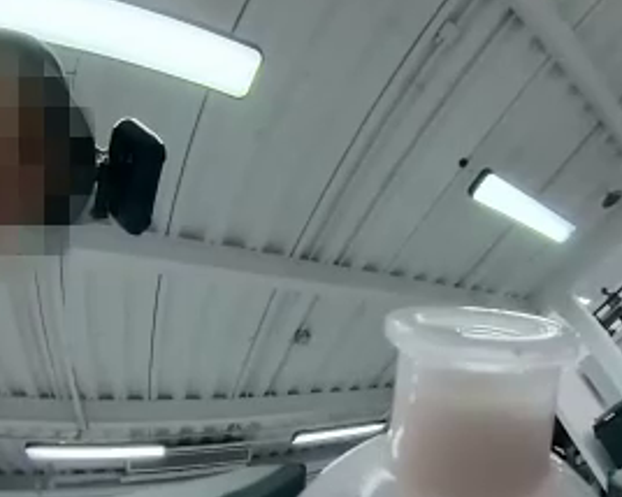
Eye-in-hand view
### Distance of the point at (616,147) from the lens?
approximately 2.041 metres

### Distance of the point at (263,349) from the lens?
approximately 2.818 metres

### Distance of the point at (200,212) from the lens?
approximately 1.939 metres

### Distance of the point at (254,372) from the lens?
approximately 3.000 metres

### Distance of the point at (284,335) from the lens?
approximately 2.769 metres

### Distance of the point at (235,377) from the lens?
approximately 2.975 metres

